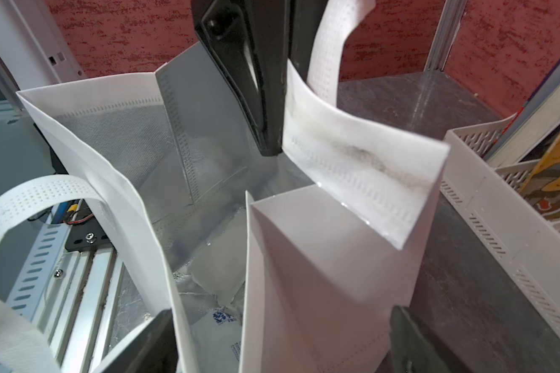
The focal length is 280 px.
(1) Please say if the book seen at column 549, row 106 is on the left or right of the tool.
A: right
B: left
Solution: A: right
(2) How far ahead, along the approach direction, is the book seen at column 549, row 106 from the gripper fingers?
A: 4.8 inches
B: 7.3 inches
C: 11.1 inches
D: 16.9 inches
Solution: C: 11.1 inches
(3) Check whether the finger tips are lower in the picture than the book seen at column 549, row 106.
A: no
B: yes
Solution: B: yes
